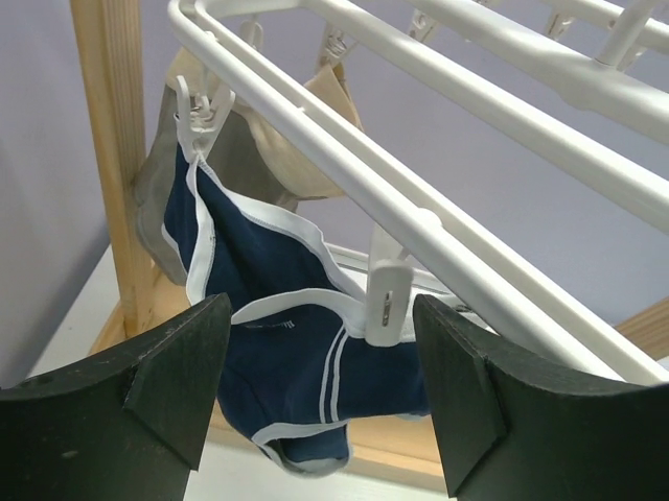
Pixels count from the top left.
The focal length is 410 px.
Input: Could you check which is nearer to the camera, the point at x=12, y=214 or the point at x=253, y=123?
Output: the point at x=253, y=123
Input: How far off is the point at x=69, y=60 from whoever took this picture?
Output: 40.8 centimetres
Input: Report the depth value at the point at x=494, y=337.
Output: 9.8 centimetres
Input: Find the depth of the point at x=109, y=325.
Output: 47.1 centimetres
Input: Which is the more faraway one, the point at x=2, y=332 or the point at x=65, y=436?
Output: the point at x=2, y=332
